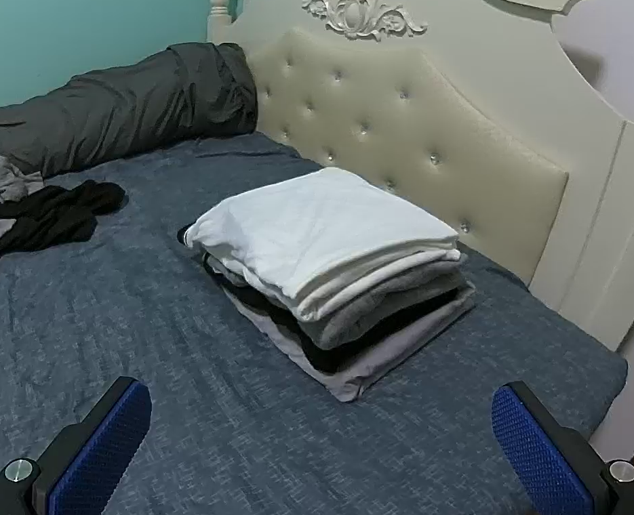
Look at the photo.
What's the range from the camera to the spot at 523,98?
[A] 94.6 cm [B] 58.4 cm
B

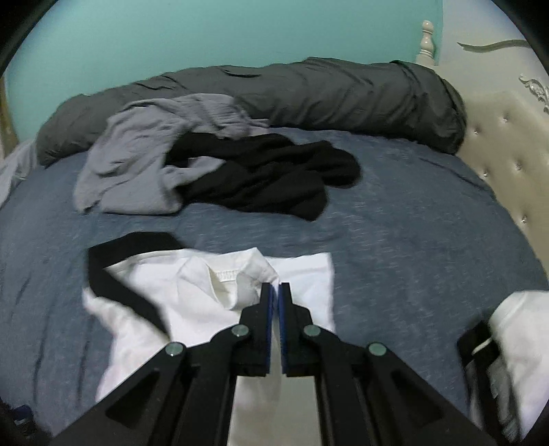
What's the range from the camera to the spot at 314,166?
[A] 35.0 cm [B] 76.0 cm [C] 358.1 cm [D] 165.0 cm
A

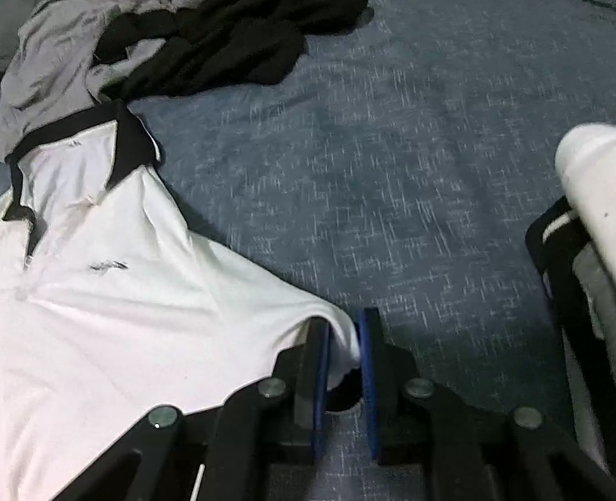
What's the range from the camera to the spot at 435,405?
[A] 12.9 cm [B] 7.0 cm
B

